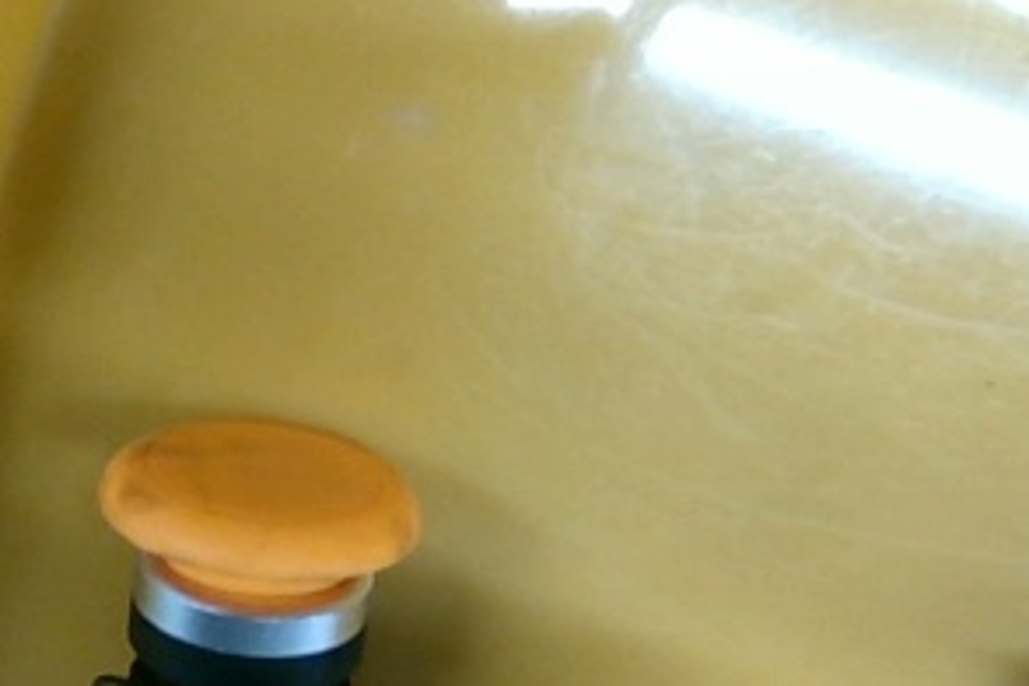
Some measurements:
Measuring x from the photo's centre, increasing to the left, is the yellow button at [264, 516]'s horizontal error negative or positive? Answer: positive
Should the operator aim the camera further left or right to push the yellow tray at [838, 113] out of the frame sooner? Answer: left
